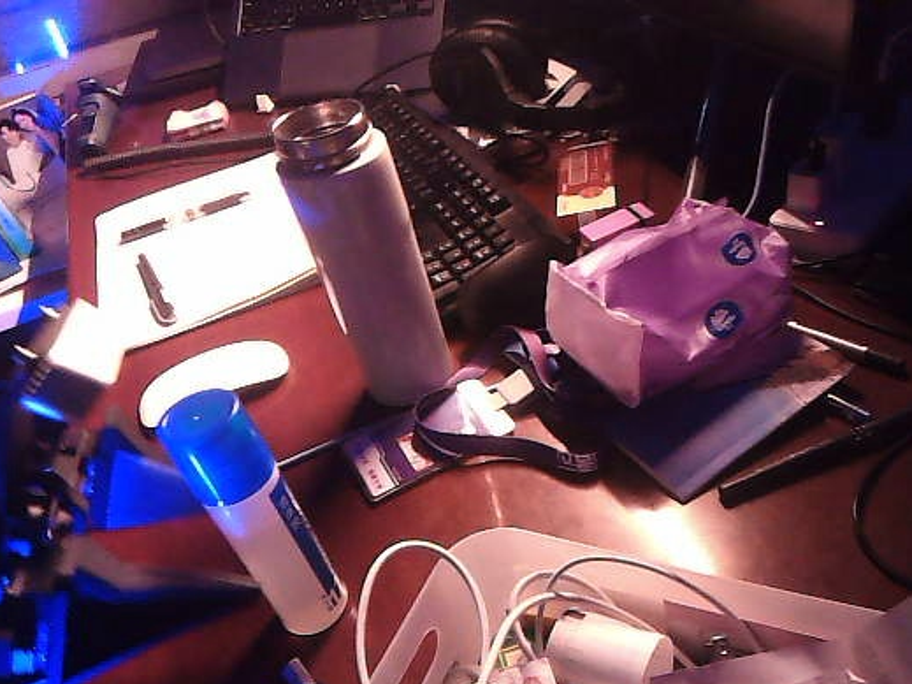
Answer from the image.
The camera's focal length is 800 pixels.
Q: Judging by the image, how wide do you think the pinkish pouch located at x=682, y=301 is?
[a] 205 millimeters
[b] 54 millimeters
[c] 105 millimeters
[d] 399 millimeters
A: [c] 105 millimeters
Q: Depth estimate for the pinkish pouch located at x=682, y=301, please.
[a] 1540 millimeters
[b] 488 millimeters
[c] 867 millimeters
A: [b] 488 millimeters
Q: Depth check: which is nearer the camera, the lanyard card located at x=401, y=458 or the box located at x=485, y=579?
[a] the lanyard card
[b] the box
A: [b] the box
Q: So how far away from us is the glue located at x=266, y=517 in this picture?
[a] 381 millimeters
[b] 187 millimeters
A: [a] 381 millimeters
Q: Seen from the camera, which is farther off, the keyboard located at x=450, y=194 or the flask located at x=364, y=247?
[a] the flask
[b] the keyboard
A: [b] the keyboard
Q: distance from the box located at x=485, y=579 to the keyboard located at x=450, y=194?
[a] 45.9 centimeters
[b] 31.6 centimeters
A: [a] 45.9 centimeters
